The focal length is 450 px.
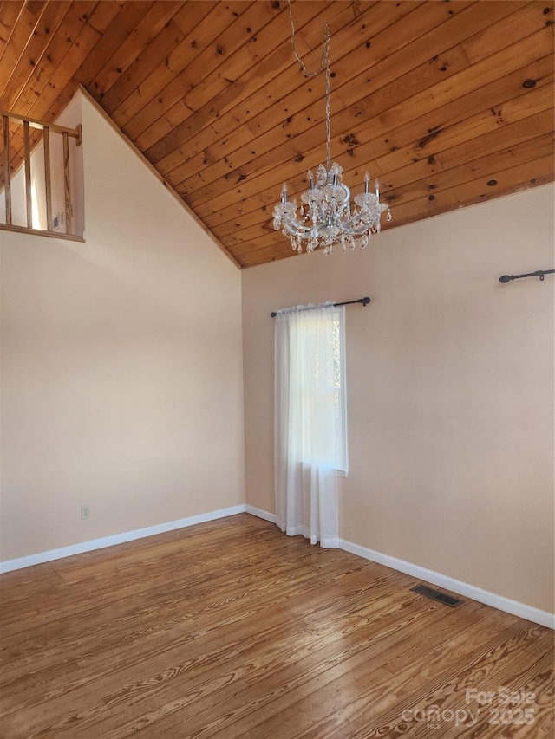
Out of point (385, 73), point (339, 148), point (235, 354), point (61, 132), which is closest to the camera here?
point (385, 73)

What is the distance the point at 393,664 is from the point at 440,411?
1522 millimetres

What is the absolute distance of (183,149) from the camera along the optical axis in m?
3.72

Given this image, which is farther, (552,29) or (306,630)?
(306,630)

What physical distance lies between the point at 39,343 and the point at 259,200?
211cm

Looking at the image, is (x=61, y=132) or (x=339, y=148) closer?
(x=339, y=148)

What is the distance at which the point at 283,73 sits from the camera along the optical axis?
2.68 m

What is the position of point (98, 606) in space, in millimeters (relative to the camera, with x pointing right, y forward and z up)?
(-1154, 2910, -1531)

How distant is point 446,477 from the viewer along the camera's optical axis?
3021mm

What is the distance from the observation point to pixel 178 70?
3064mm

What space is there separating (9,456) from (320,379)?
8.22ft

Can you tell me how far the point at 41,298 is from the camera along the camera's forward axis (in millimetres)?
3590

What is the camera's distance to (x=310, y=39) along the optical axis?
2.44m

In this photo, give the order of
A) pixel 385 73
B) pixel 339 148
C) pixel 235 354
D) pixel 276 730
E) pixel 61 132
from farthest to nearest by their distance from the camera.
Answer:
pixel 235 354, pixel 61 132, pixel 339 148, pixel 385 73, pixel 276 730

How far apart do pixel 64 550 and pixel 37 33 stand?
13.2 feet

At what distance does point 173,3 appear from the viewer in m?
2.69

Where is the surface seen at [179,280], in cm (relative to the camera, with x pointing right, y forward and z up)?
(-95, 439, 87)

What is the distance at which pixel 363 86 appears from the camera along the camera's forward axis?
2.52 meters

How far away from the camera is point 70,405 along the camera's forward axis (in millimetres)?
3717

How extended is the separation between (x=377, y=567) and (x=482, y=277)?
2201mm

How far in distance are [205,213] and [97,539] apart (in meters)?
3.10

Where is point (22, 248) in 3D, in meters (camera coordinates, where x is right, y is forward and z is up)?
(-1.98, 3.51, 0.94)

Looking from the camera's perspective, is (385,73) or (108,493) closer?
(385,73)
